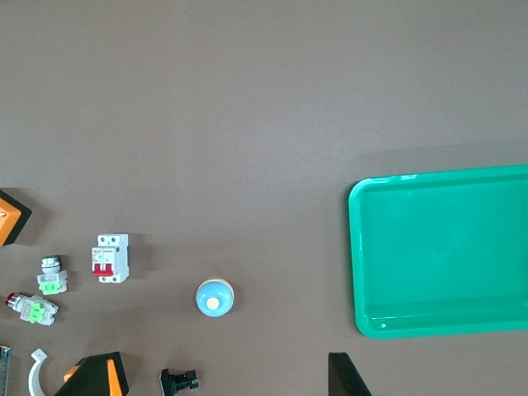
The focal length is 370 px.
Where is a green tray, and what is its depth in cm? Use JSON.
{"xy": [449, 247], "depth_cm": 61.6}
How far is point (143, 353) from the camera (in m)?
0.657
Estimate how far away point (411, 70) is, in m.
0.593
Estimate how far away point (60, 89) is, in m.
0.618
